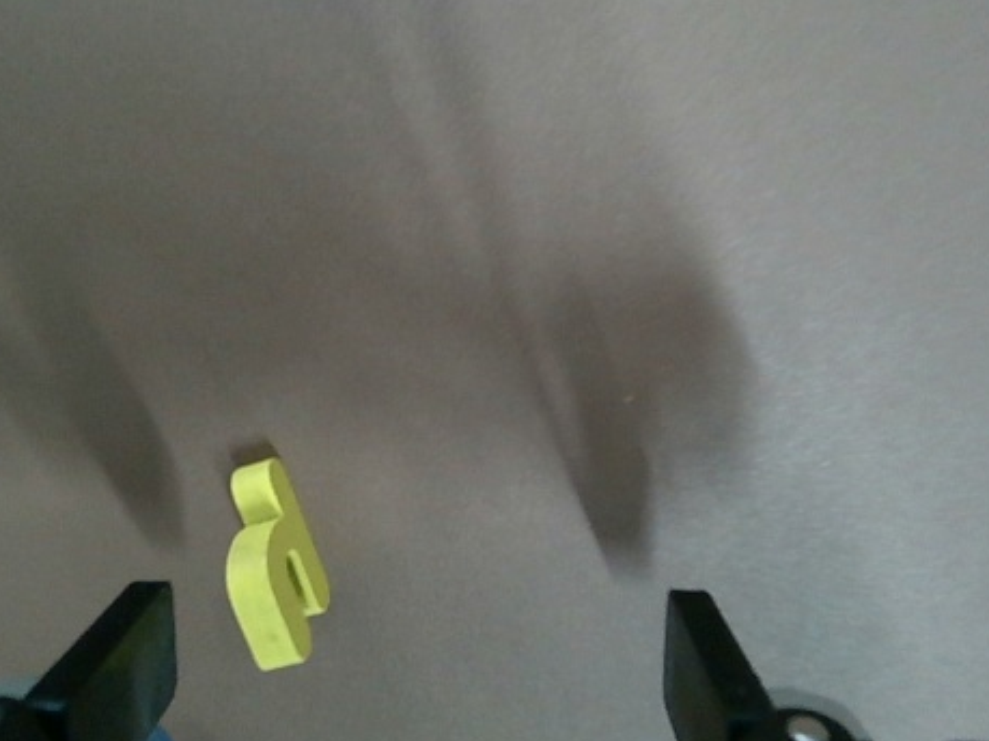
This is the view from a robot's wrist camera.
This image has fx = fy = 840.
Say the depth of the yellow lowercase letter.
Around 0.153 m.
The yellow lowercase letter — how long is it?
Estimated 0.038 m.
